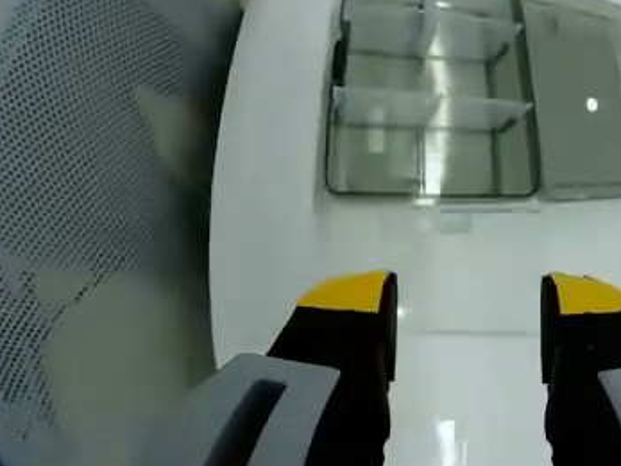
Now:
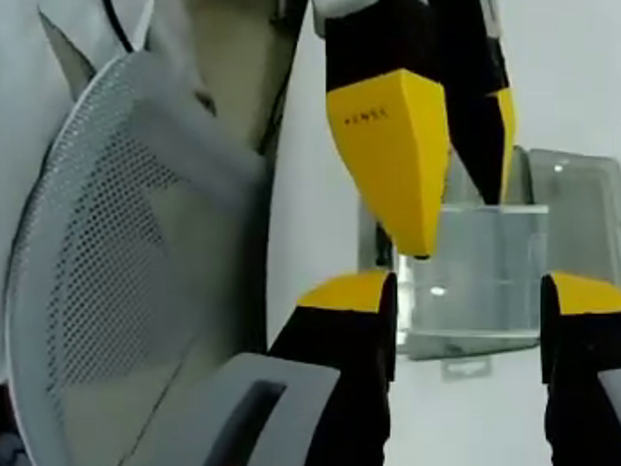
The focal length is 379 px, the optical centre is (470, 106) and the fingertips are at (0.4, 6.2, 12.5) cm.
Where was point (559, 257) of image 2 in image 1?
[562, 98]
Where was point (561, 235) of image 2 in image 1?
[563, 76]
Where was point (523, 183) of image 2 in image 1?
[513, 11]
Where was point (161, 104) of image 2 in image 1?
out of view
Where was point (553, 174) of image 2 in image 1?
[550, 11]
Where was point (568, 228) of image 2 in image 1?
[571, 69]
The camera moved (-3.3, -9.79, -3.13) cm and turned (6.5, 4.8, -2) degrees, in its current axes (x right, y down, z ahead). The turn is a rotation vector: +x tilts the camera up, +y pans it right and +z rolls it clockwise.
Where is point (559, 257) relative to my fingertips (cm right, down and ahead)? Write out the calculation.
Same point in image 1: (562, 98)
Lens distortion: too large to triangulate
Depth by eye ≈ 29.0 cm
Right of the camera ≈ 7.3 cm
Down from the camera ≈ 12.4 cm
From the fingertips = (right, down, depth) - fingertips = (7.3, 12.4, 29.0) - (0.4, 6.2, 12.5) = (6.9, 6.2, 16.5) cm
Is that point where the fingertips would close? no
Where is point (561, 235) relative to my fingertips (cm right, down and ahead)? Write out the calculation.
Same point in image 1: (563, 76)
Lens distortion: too large to triangulate
Depth by eye ≈ 30.0 cm
Right of the camera ≈ 7.6 cm
Down from the camera ≈ 10.9 cm
From the fingertips = (right, down, depth) - fingertips = (7.6, 10.9, 30.0) - (0.4, 6.2, 12.5) = (7.2, 4.7, 17.5) cm
Is that point where the fingertips would close? no
